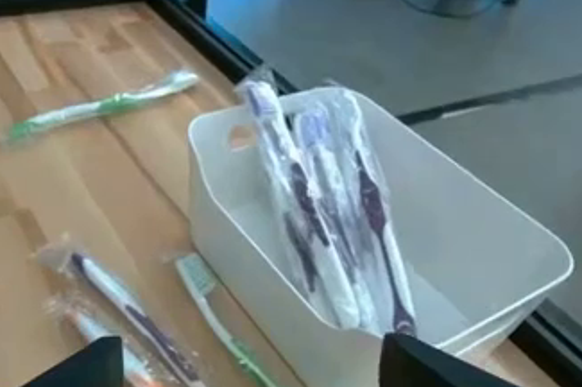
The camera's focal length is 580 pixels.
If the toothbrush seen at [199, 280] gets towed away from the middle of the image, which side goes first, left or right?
left

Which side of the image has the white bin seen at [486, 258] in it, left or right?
right

